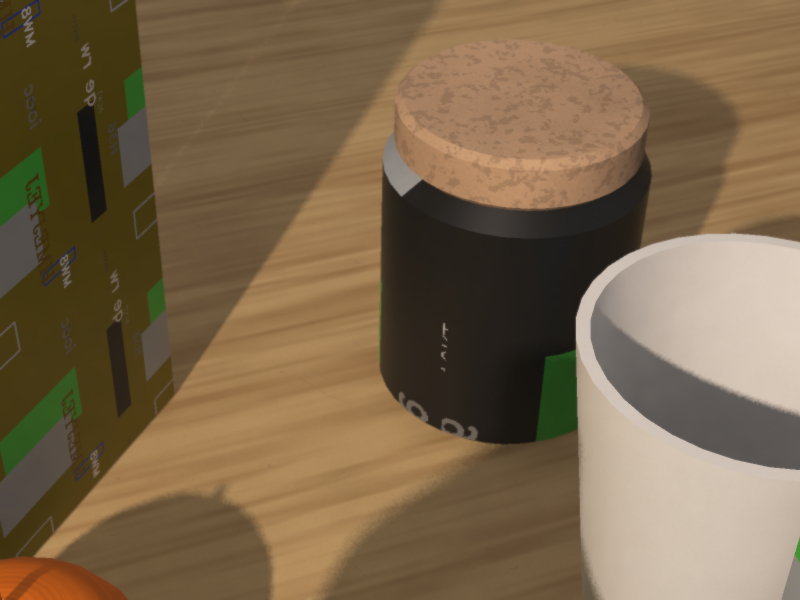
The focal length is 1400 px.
**Question:** Going by depth from the camera, is the jar at (503,230) the nearer one relative to the point at (148,10)? Return a boolean.
**Answer:** True

**Question:** What depth does the camera see the point at (134,223) at?
**Answer:** 36cm

**Question:** Please identify which of the point at (302,501) and the point at (30,124) is nearest the camera.
**Answer:** The point at (30,124)

**Question:** Where along the depth axis is the point at (366,556), counting from the camera?
**Answer:** 36cm

**Question:** Looking at this photo, what's the depth of the point at (666,413)?
**Answer:** 33cm

